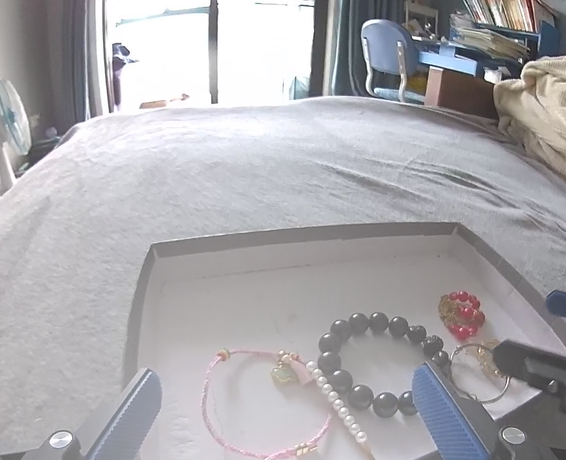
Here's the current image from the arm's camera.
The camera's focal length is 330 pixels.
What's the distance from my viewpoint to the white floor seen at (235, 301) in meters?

0.235 metres.

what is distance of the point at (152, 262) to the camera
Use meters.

0.227 metres.

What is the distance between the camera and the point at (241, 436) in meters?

0.141 metres.

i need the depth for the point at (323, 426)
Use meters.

0.149 metres.

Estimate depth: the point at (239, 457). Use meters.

0.130 metres.

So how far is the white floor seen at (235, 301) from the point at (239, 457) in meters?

0.120 metres.

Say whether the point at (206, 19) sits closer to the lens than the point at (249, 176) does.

No.

